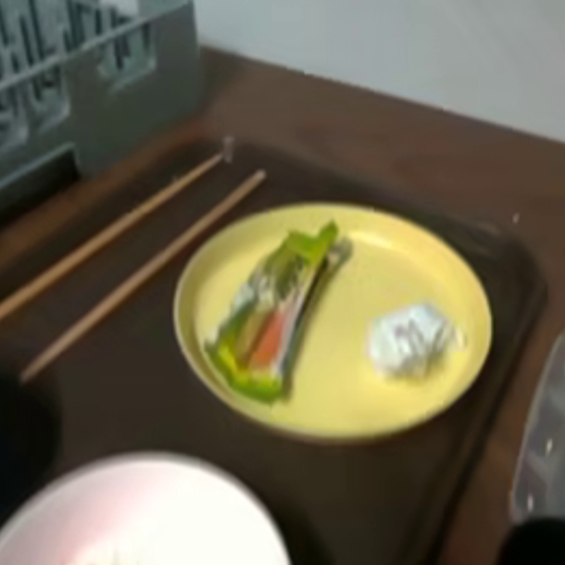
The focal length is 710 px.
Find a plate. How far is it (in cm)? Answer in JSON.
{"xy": [403, 270], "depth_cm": 46.3}
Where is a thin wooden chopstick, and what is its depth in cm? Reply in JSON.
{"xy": [248, 185], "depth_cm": 53.7}
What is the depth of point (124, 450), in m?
0.35
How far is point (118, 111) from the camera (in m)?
0.56
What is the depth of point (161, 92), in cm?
60.6
